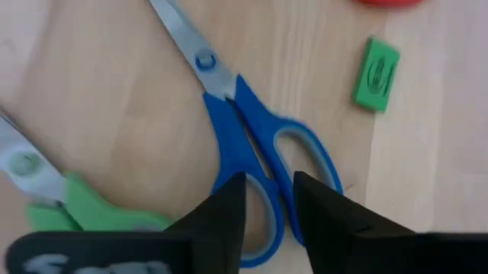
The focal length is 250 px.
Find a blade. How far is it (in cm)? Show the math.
Pixel: (216, 76)
Opposite edges: (184, 55), (204, 39)
Size in the image = sqrt((204 - 184)^2 + (55 - 39)^2) = 26 px
Actual size: about 1.4 cm
Distance = focal length * actual size / size in the image = 250 * 1.4 / 26 = 13.5 cm
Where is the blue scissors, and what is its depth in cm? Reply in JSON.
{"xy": [231, 100], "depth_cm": 13.3}
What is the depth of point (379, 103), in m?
0.146
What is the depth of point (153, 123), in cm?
12.9
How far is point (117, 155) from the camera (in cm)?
12.4
